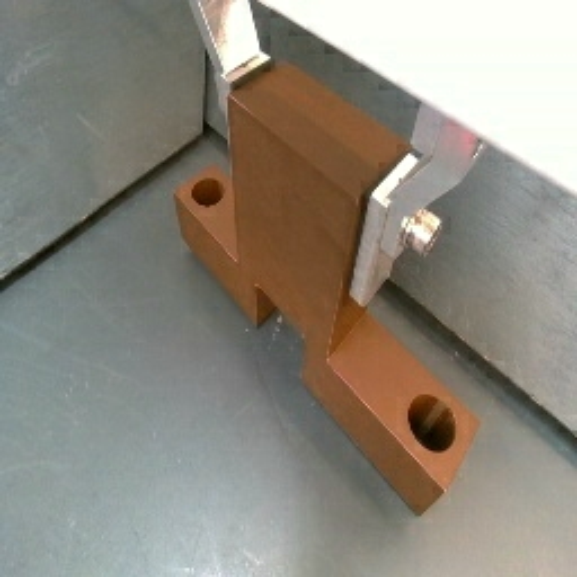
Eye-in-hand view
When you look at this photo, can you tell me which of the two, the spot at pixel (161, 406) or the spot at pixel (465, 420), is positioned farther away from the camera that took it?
The spot at pixel (161, 406), I'd say.
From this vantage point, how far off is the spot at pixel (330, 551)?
It's about 153 mm away.
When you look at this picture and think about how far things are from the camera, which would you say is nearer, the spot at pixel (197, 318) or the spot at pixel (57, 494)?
That would be the spot at pixel (57, 494).
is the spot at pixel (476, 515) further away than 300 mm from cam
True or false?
False.
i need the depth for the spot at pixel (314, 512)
The depth is 160 mm.
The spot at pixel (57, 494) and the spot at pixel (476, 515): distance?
roughly 194 mm
